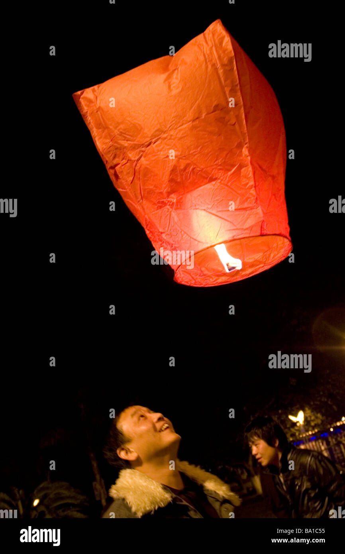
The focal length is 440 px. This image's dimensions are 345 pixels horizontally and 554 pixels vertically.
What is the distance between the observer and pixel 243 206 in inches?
72.9

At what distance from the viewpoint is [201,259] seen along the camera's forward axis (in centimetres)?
226

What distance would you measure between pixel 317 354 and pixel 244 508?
12.6ft

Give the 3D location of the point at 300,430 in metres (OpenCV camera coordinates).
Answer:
(2.25, 2.69, 7.79)

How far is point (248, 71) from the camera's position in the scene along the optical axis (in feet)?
6.39

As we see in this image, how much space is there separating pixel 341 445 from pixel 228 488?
3.56m

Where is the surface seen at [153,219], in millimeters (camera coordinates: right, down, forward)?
(-88, -261, 2031)

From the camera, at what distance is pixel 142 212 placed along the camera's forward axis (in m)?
2.07

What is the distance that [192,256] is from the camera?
6.41 feet

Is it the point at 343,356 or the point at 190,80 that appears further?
the point at 343,356

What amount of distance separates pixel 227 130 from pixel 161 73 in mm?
408

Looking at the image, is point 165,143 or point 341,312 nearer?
point 165,143

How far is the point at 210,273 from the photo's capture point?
2.40 meters

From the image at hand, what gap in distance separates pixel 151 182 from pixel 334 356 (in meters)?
6.31

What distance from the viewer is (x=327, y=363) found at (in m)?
7.48

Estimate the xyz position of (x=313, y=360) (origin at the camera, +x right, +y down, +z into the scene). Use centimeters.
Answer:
(240, 143, 757)

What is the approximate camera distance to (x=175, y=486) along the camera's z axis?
2.93 m

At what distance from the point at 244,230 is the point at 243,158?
31cm

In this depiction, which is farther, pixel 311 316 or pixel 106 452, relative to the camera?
pixel 311 316

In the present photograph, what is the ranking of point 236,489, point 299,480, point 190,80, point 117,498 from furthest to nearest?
point 236,489 → point 299,480 → point 117,498 → point 190,80

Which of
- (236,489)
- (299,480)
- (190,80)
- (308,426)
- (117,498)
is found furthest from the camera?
(308,426)

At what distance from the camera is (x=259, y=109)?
1.97 m

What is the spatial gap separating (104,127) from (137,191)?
0.35m
